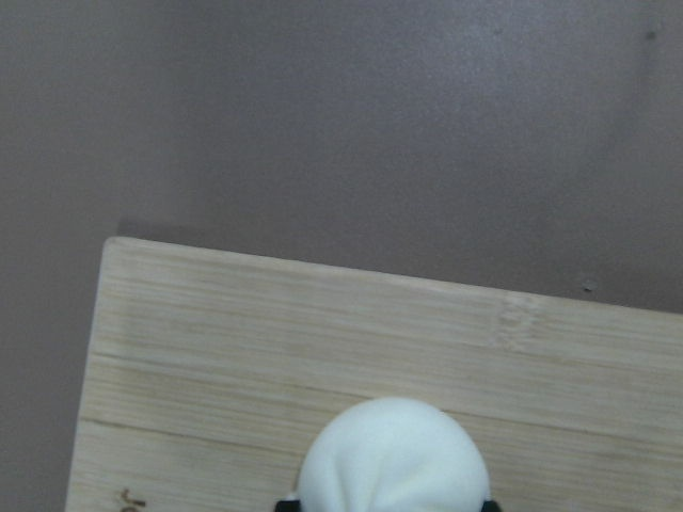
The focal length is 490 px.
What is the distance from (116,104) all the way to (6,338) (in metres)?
0.101

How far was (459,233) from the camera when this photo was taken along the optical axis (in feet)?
0.601

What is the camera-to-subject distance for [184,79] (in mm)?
190

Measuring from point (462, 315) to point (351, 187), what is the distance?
0.062 meters

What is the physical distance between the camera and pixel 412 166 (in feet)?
0.607

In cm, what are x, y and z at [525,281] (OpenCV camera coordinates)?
(6.7, 1.0, 18.1)

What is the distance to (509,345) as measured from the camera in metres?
0.164

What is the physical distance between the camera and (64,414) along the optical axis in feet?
0.620

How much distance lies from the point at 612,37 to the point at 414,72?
0.074 meters

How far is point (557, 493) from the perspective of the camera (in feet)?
0.530

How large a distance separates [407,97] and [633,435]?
0.460 ft

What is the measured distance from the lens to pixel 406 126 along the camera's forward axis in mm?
185

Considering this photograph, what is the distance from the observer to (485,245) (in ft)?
0.599

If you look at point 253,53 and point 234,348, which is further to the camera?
point 253,53

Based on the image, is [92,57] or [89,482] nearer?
[89,482]

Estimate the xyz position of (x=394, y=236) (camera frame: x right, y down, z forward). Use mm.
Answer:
(19, -7, 184)

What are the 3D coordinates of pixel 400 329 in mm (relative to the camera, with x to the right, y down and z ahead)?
(19, 25, 166)

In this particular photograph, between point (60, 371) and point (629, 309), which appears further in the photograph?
point (60, 371)

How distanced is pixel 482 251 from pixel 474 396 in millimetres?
52

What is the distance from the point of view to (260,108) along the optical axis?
0.618 feet

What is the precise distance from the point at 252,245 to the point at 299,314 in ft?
0.118
